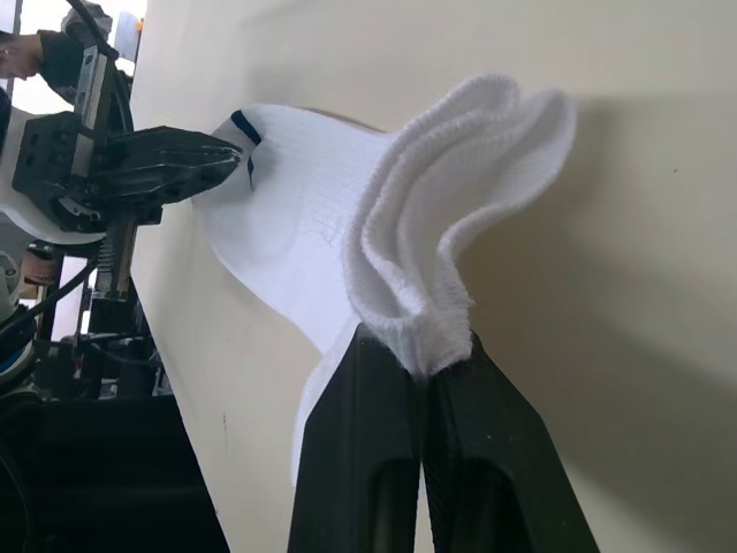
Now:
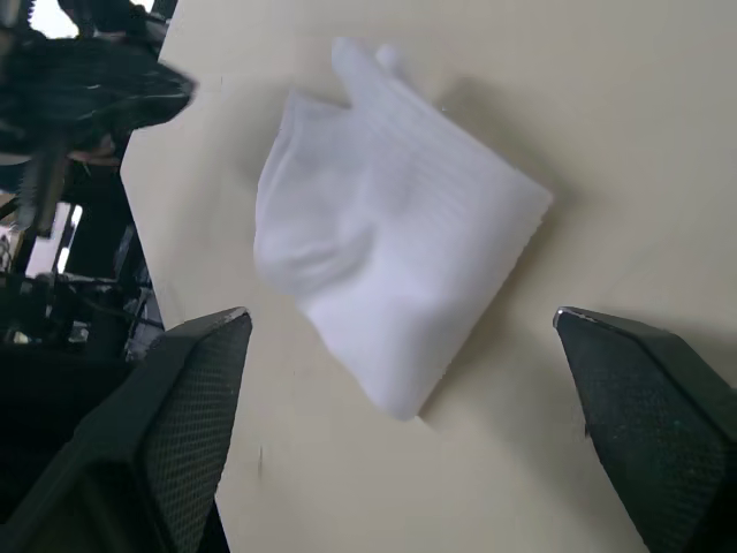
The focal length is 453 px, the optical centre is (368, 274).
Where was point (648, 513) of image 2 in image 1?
on the gripper
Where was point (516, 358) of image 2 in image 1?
hidden
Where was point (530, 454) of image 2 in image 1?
hidden
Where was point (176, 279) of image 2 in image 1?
[159, 297]
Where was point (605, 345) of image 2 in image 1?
on the gripper
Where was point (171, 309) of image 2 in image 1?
[157, 325]
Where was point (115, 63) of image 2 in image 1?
moved
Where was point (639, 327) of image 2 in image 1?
on the gripper
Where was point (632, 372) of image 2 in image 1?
on the gripper
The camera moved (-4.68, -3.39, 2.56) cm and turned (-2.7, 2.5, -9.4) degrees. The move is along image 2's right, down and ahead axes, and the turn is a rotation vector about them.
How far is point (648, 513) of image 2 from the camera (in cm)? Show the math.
Same point in image 1: it moves with the camera, so can't triangulate
Estimated depth ≈ 7.0 cm
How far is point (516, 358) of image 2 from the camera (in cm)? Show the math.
Same point in image 1: hidden, so can't triangulate
Estimated depth ≈ 12.7 cm
